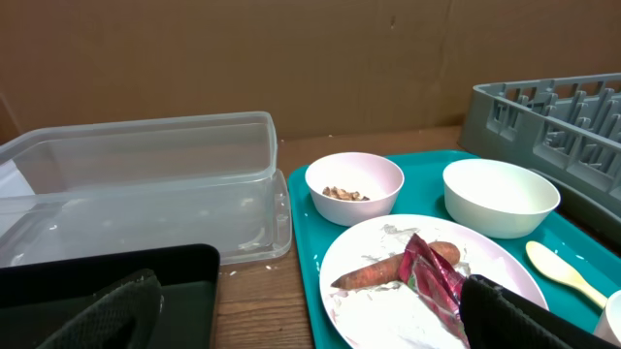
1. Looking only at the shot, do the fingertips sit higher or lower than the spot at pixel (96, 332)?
higher
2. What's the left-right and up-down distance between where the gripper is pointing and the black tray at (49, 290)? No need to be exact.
24 cm to the left; 15 cm down
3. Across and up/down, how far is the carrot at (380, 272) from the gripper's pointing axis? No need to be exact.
6 cm to the right; 14 cm down
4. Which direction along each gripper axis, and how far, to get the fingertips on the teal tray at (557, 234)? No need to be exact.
28 cm to the right; 14 cm down; 21 cm forward
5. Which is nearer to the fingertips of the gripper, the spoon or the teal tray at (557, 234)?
the spoon
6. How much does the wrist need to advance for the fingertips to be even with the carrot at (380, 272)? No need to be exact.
15 cm
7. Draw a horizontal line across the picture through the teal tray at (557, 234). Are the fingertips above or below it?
below
